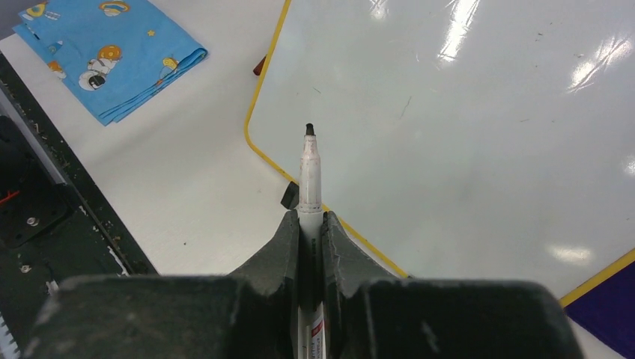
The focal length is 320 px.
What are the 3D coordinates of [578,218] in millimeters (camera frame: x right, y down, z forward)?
(188, 27, 230)

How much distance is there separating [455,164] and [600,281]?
0.427ft

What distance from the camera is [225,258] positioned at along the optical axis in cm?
36.1

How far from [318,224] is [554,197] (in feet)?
0.67

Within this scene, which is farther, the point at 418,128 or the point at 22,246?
the point at 22,246

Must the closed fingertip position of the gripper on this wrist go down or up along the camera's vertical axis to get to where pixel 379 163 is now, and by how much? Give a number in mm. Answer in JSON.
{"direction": "up", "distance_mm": 33}

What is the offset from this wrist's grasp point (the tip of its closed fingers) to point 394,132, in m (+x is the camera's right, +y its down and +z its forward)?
(0.071, -0.059, 0.139)

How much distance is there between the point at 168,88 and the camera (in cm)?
47.0

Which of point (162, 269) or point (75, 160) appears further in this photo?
point (75, 160)

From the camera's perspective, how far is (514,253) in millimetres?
261

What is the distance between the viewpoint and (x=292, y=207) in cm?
37.4

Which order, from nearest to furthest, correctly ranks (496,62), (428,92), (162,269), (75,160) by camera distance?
(496,62)
(428,92)
(162,269)
(75,160)

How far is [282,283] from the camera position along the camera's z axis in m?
0.07

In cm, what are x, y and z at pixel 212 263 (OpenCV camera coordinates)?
(-11.5, 9.2, 35.8)

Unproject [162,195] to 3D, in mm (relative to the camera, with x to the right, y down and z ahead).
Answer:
(-188, 18, 396)

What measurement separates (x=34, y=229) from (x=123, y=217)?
3.68 inches

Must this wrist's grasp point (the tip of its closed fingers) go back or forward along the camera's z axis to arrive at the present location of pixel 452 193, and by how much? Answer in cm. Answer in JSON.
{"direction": "forward", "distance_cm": 12.6}

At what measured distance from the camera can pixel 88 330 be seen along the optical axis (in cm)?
3.1

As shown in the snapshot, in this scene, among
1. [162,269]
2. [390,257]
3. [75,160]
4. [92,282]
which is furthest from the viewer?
[75,160]

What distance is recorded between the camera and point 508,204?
25.4cm

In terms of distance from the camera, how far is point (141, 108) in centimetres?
45.5

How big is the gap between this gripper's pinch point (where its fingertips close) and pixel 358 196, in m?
0.18

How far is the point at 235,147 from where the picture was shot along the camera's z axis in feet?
1.39

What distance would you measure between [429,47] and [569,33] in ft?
0.29

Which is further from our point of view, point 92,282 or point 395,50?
point 395,50

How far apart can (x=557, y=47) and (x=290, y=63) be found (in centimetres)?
22.0

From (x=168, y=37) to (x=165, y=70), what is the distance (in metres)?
0.06
